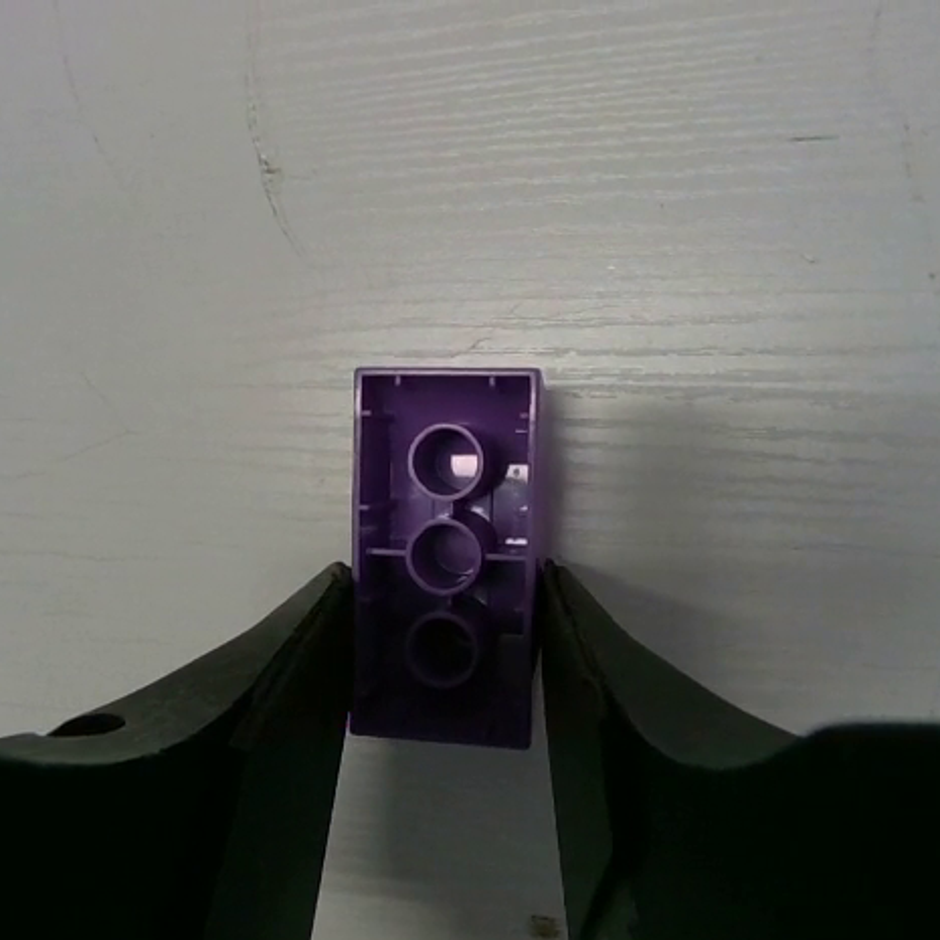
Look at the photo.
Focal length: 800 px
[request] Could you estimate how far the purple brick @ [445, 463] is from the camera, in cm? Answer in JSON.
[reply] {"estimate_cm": 13.5}
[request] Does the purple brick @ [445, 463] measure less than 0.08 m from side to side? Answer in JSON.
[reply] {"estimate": true}
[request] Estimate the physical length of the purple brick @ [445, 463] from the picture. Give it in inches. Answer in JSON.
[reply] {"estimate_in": 2.5}
